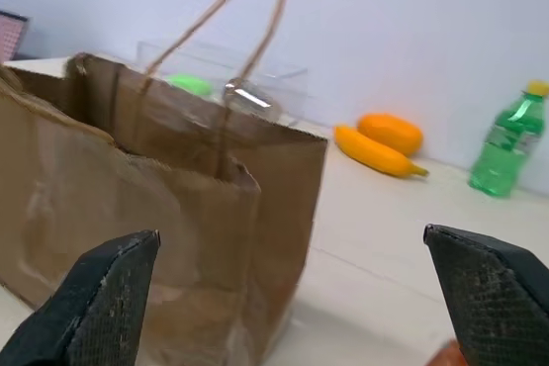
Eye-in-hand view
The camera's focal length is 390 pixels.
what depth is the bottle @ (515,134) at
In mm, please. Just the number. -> 523
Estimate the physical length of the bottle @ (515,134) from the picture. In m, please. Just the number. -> 0.161
